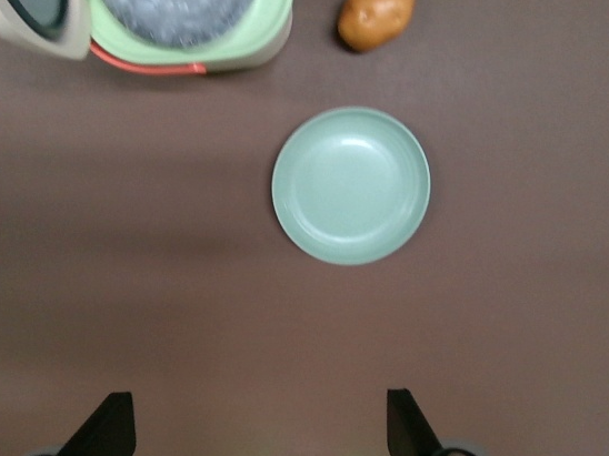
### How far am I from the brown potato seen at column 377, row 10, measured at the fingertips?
About 43.6 cm from the brown potato seen at column 377, row 10.

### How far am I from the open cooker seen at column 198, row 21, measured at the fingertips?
About 31.2 cm from the open cooker seen at column 198, row 21.

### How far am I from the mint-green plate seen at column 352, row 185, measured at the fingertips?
About 42.9 cm from the mint-green plate seen at column 352, row 185.

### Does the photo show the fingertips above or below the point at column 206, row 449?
In the photo, the fingertips are above the point at column 206, row 449.

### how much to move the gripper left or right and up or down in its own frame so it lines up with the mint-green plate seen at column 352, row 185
The alignment correction needed for the mint-green plate seen at column 352, row 185 in gripper coordinates is 8.7 cm right and 6.9 cm up.

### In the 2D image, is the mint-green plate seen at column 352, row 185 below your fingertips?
No.

